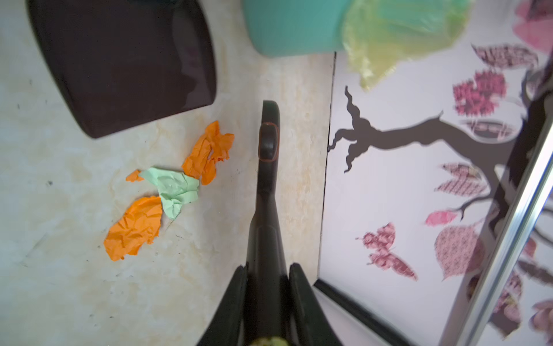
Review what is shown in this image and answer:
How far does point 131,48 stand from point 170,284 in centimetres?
33.0

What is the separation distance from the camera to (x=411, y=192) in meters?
0.546

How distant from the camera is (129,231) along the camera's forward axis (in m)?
0.266

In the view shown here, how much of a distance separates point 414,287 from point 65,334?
0.810 m

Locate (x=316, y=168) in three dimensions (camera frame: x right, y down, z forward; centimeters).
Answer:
(14.5, 1.1, 59.1)

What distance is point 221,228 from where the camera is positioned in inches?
14.86

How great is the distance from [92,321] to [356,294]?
82.1cm

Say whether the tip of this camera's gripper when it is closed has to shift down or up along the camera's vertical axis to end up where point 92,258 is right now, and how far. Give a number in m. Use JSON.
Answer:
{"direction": "down", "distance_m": 0.060}

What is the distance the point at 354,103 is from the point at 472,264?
48.7 centimetres

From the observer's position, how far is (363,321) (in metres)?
0.704

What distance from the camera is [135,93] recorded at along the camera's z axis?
239mm

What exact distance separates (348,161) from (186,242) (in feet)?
1.742

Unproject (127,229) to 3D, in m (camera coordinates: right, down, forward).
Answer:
(-0.192, 0.083, 0.264)

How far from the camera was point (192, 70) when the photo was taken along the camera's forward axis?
28.1 centimetres

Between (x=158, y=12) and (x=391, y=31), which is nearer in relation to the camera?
(x=391, y=31)

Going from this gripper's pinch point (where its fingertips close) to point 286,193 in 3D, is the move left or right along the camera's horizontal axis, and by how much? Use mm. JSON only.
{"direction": "right", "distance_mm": 47}

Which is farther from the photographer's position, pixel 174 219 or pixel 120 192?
pixel 174 219

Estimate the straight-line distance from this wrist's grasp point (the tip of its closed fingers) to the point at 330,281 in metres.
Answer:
0.901

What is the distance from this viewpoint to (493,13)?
0.367m

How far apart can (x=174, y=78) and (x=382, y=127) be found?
53.6cm

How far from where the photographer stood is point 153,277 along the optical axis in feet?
0.992

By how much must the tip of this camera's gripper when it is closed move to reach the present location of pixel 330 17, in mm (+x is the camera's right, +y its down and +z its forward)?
(71, -203, 121)

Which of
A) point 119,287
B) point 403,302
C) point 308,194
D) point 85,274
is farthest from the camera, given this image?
point 403,302

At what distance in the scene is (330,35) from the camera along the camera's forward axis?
22.9cm

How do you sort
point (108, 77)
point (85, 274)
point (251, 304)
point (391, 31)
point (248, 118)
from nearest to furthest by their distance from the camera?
point (251, 304), point (391, 31), point (108, 77), point (85, 274), point (248, 118)

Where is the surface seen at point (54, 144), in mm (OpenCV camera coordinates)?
(-223, -19, 202)

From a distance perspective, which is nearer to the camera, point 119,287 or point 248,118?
point 119,287
